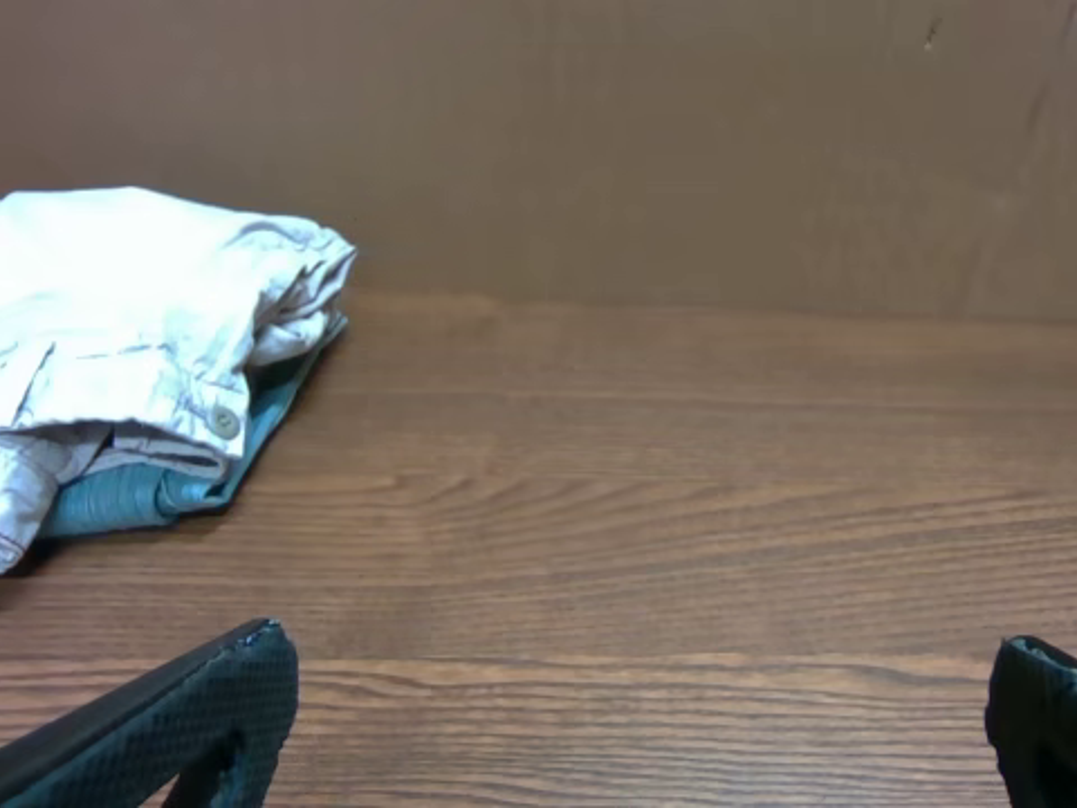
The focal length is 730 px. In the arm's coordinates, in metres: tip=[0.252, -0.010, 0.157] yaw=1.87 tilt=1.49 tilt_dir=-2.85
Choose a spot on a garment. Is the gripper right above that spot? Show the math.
Garment: at (124, 292)
Spot straight below the gripper: below the image
Offset right in the image ≈ -0.247 m
Offset up in the image ≈ 0.264 m
Image right, in the arm's axes = (cos(yaw), sin(yaw)) = (cos(1.87), sin(1.87)) = (-0.295, 0.956)
Image up, in the arm's axes = (-sin(yaw), cos(yaw)) = (-0.956, -0.295)
Move = offset right · image right + offset up · image up = -0.247 · (-0.295, 0.956) + 0.264 · (-0.956, -0.295) = (-0.180, -0.314) m
Target = tip + move = (0.252, -0.010) + (-0.180, -0.314) = (0.072, -0.324) m
Distance to move = √((-0.180)² + (-0.314)²) = 0.362 m
Lined up (within 0.02 m)? 0.362 ≥ 0.02, so no
